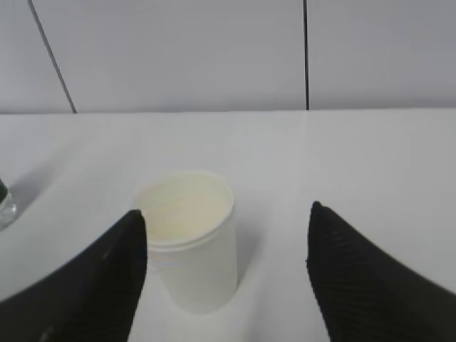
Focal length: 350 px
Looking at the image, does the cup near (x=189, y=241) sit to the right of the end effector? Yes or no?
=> no
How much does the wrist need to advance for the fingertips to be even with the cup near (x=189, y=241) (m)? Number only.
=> 0.070
